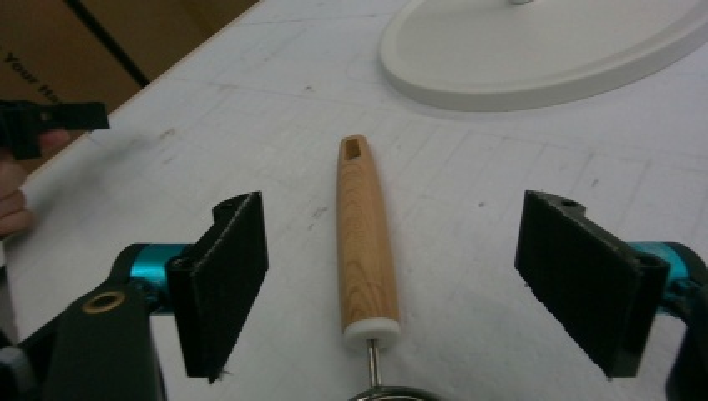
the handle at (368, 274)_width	21 mm
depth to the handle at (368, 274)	136 mm
